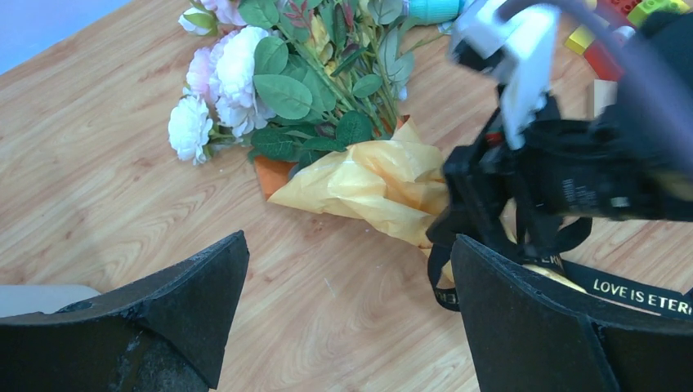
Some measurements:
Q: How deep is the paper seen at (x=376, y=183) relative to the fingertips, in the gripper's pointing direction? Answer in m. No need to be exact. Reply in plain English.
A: Measured along the approach axis, the fingertips are short of the paper seen at (x=376, y=183) by 0.12 m.
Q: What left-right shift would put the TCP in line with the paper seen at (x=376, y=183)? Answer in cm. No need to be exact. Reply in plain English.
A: Relative to the jaws, the side-to-side position of the paper seen at (x=376, y=183) is 2 cm to the right.
